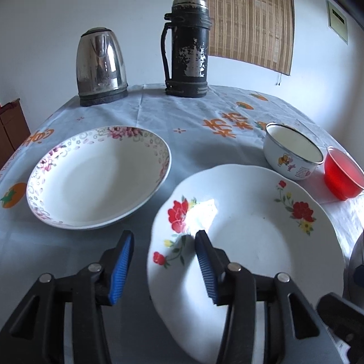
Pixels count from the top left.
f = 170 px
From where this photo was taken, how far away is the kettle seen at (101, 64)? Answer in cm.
35.8 cm
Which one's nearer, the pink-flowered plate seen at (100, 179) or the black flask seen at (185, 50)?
The pink-flowered plate
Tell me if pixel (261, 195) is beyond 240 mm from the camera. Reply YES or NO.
NO
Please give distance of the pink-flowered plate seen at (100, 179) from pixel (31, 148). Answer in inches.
9.1 in
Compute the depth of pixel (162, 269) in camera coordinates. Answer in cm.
9.3 cm
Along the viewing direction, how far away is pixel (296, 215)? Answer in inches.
5.7 in
